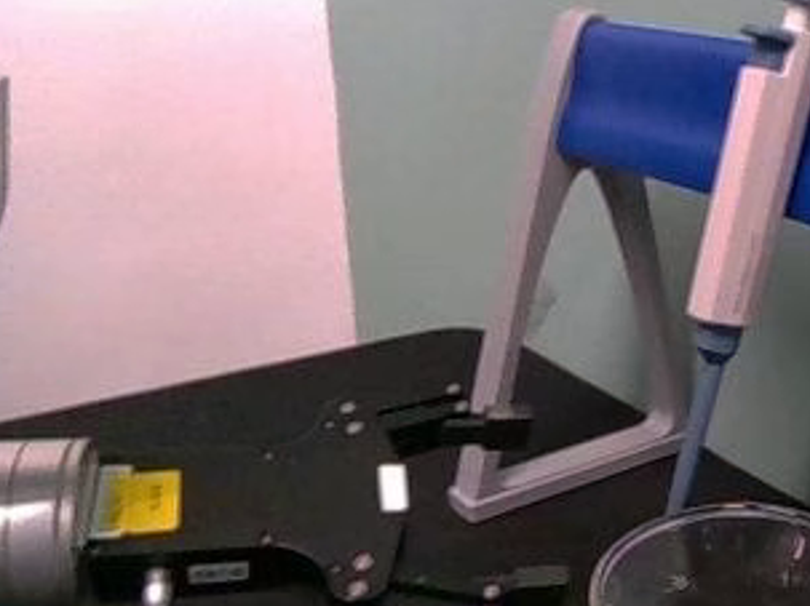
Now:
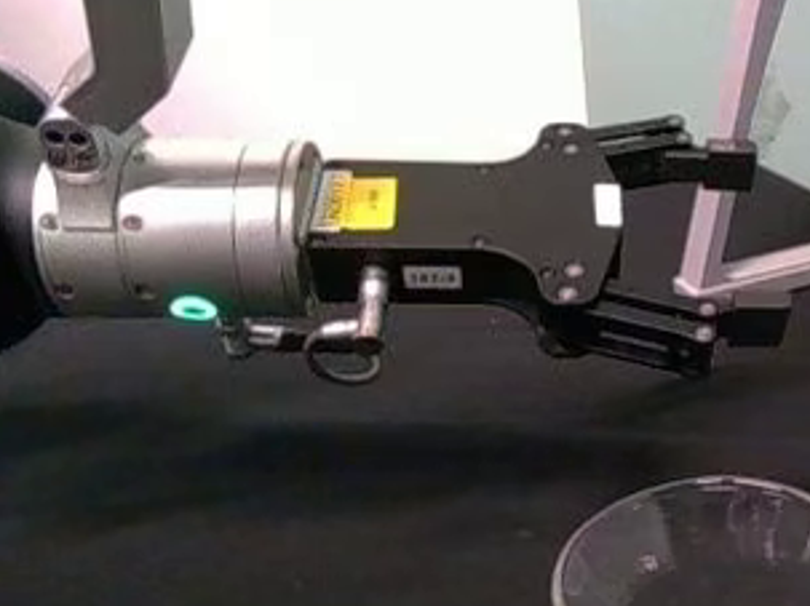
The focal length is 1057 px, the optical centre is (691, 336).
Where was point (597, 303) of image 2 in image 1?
[386, 595]
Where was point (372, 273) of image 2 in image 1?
[156, 576]
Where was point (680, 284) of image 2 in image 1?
[456, 496]
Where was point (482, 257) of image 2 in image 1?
[270, 552]
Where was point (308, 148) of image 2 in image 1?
[87, 449]
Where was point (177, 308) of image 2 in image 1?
out of view
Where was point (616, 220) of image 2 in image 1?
[401, 503]
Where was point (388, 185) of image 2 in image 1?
[172, 479]
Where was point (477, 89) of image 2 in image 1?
[236, 257]
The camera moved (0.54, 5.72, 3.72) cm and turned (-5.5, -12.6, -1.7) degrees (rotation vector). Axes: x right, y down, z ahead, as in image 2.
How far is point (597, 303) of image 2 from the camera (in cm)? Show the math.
In image 1: (386, 595)
Lens distortion: small
Corrected for the turn = (386, 595) rotated by (5.5, 12.6, 1.7) degrees = (624, 476)
Disparity in y = 476 − 303 = 173 px
Pixels from centre = 476 − 336 = 140 px
Depth = (focal length × move down − pixels from centre × move ahead) / disparity = (1057 × 5.72 − 140 × 3.72) / 173 = (6046.04 − 520.8) / 173 = 5525.24 / 173 = 31.9 cm
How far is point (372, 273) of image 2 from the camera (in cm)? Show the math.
In image 1: (156, 576)
Lens distortion: small
Corrected for the turn = (156, 576) rotated by (5.5, 12.6, 1.7) degrees = (424, 445)
Disparity in y = 445 − 273 = 172 px
Pixels from centre = 445 − 336 = 109 px
Depth = (focal length × move down − pixels from centre × move ahead) / disparity = (1057 × 5.72 − 109 × 3.72) / 172 = (6046.04 − 405.48) / 172 = 5640.56 / 172 = 32.8 cm
